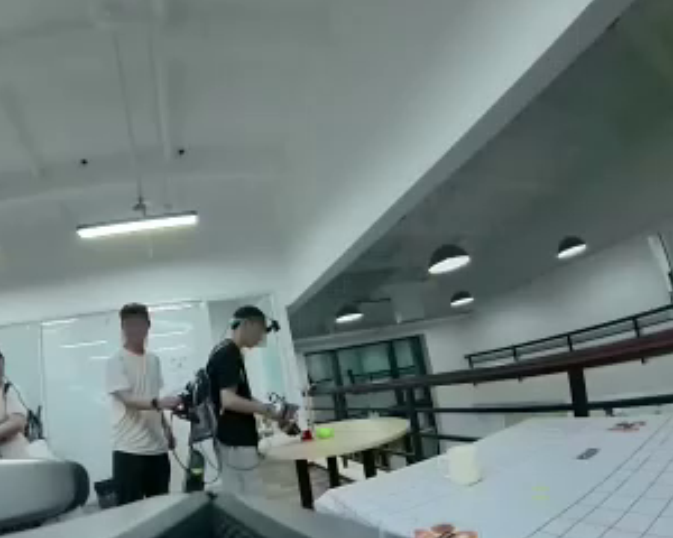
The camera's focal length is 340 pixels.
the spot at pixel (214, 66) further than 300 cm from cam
No.
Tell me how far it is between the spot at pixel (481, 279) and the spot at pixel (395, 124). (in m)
About 4.570 m.
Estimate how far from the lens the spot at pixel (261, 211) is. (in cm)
416.2 cm or so.
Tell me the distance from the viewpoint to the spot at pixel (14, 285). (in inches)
Its depth is about 108.3 in.
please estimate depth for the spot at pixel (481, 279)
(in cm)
Estimated at 586.1 cm.
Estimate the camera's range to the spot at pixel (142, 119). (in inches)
99.2 in or so.
